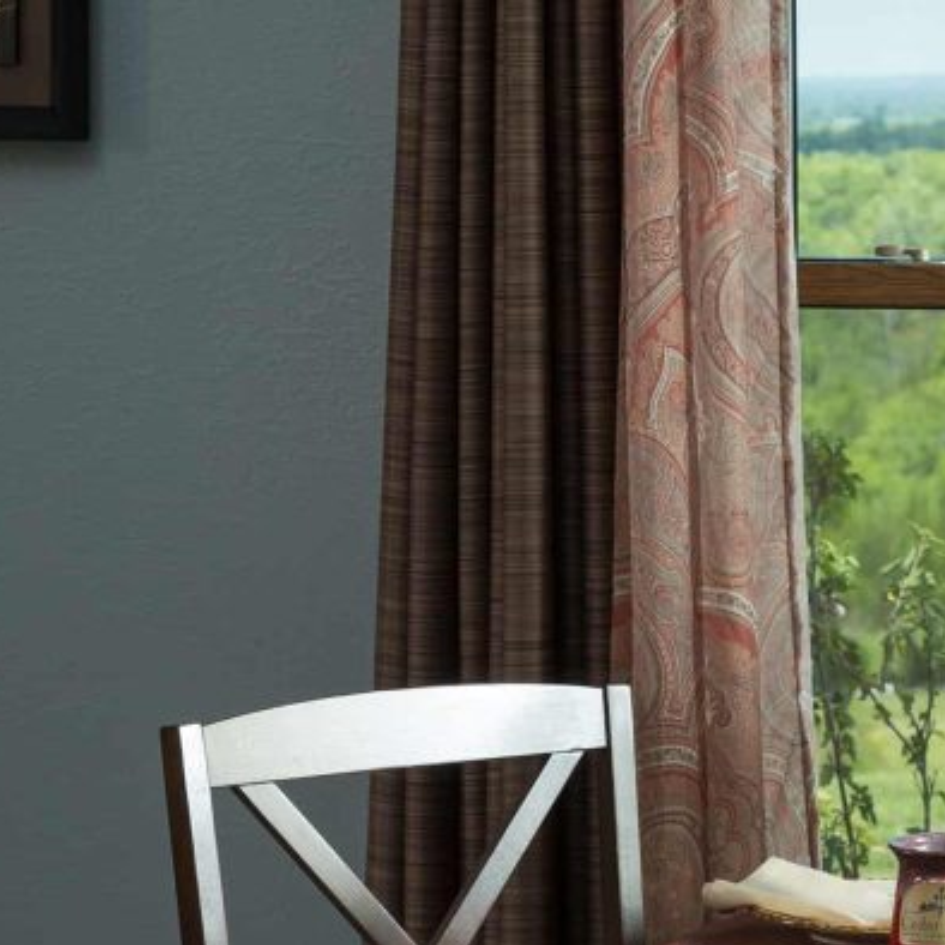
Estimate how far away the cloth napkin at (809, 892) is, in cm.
367.6
